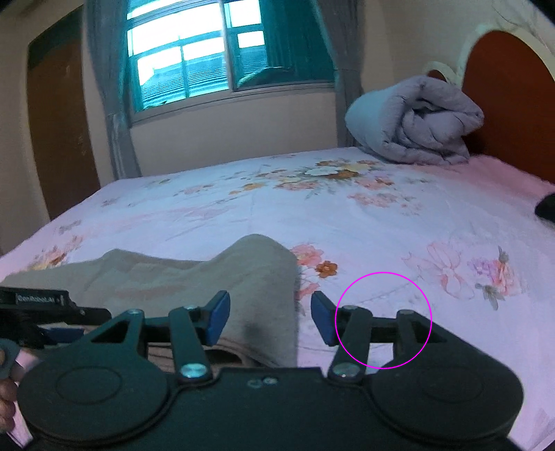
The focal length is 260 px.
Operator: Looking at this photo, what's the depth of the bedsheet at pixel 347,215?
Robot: 47.5 centimetres
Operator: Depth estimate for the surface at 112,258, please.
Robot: 38.3 centimetres
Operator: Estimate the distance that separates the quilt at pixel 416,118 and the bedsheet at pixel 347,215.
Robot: 61.4 centimetres
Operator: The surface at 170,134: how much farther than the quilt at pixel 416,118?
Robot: 92.6 centimetres
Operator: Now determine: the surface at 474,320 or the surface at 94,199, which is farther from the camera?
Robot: the surface at 94,199
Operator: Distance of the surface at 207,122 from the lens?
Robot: 167.4 centimetres
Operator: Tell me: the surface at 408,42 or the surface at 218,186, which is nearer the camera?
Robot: the surface at 218,186
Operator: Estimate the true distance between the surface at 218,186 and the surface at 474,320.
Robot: 76.8 centimetres
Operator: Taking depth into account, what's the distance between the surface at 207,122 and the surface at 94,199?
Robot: 97.7 centimetres
